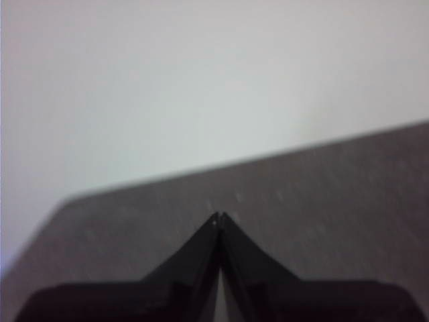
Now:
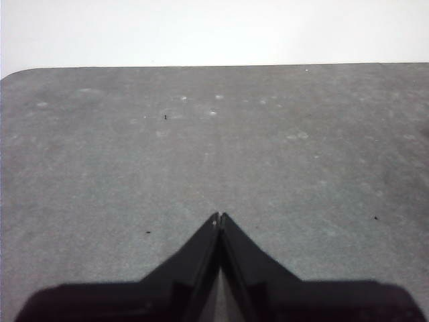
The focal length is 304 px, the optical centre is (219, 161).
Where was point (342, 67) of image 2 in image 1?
[348, 144]
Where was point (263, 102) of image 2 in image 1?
[281, 199]
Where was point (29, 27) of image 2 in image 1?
[72, 165]
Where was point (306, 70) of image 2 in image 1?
[315, 153]
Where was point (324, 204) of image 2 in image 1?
hidden
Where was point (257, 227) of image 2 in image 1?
out of view
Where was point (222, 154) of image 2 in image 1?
hidden
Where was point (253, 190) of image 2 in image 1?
hidden
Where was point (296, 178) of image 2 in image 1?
hidden
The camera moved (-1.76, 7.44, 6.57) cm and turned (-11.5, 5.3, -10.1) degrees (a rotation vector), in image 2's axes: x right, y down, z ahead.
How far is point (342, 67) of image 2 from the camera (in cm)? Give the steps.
Match in image 1: (348, 144)
Lens distortion: small
Corrected for the turn = (348, 144) rotated by (11.5, -5.3, 10.1) degrees = (325, 104)
Parallax in y = 104 - 67 = 37 px
Pixels from centre = 104 - 161 = -57 px
Depth = (focal length · move down - pixels from centre · move ahead) / parallax = (304 · 7.44 - (-57) · 6.57) / 37 = (2261.76 - (-374.49)) / 37 = 2636.25 / 37 = 71.2 cm
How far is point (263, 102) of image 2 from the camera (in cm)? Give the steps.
Match in image 1: (281, 199)
Lens distortion: small
Corrected for the turn = (281, 199) rotated by (11.5, -5.3, 10.1) degrees = (250, 146)
Parallax in y = 146 - 102 = 44 px
Pixels from centre = 146 - 161 = -15 px
Depth = (focal length · move down - pixels from centre · move ahead) / parallax = (304 · 7.44 - (-15) · 6.57) / 44 = (2261.76 - (-98.55)) / 44 = 2360.31 / 44 = 53.6 cm
